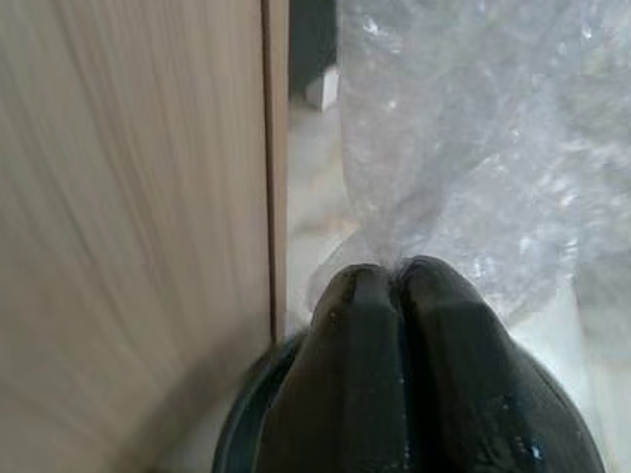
Q: How far away does the spot at (222, 84) sit from the point where this was shot? Give it in m.
A: 0.340
Q: Okay, how far behind the spot at (262, 5) does the spot at (265, 155) sit? Give it in m.
A: 0.100
Q: Checking: how far is the spot at (267, 432) from my camera right now? Give it in m.
A: 0.068
Q: Determine whether the spot at (27, 179) is positioned farther from the camera than the spot at (142, 237). Reply YES or NO.
A: NO
Q: How far away from the viewer does the spot at (223, 341) sit? Give it in m.
A: 0.580
Q: Find the distance between the spot at (27, 179) and the spot at (222, 84). Give it in m.
A: 0.120
Q: Can you measure the spot at (267, 432) to the spot at (262, 5)? Give it in m.
A: 0.299
